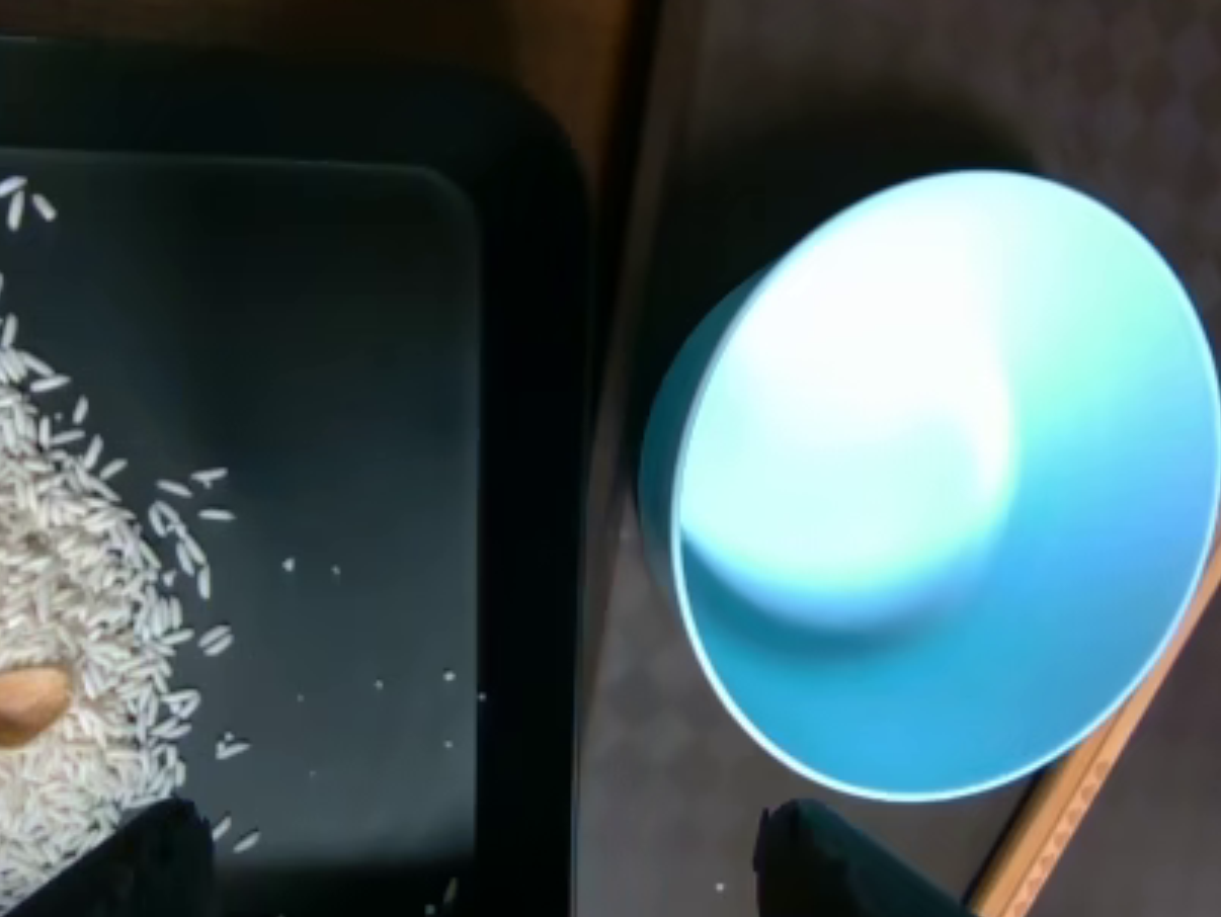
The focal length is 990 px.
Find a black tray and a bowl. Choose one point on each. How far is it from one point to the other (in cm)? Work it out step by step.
Black tray: at (302, 293), depth ~ 19.6 cm
Bowl: at (930, 475), depth ~ 23.3 cm
Gap in the image plane ~ 14.6 cm
Depth gap = 23.3 - 19.6 = 3.7 cm
Total distance = sqrt(gap in the image plane**2 + depth gap**2) = sqrt(14.6**2 + 3.7**2) = 15.1 cm
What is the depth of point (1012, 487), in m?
0.233
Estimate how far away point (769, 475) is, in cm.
22.5
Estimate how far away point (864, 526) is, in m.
0.233
